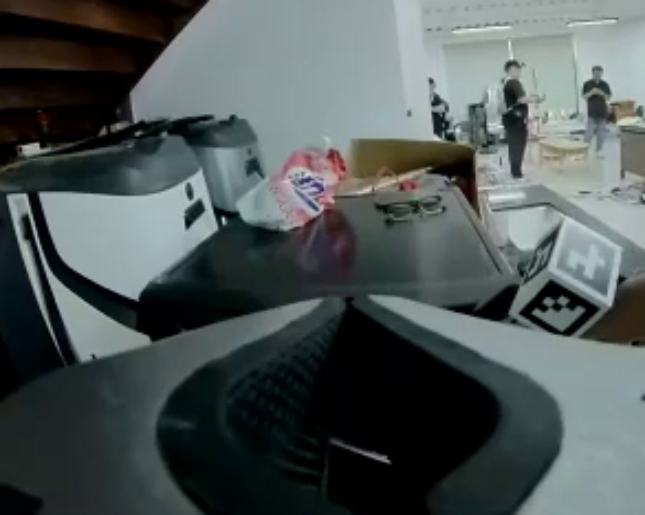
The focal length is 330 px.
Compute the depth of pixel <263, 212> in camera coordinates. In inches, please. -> About 29.4 in
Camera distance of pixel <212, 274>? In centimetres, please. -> About 60.4 cm
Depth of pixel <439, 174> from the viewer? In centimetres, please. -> About 135.1 cm
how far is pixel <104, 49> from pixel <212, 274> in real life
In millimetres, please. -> About 1704 mm
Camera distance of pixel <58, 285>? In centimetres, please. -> About 73.5 cm
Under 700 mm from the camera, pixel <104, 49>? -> No
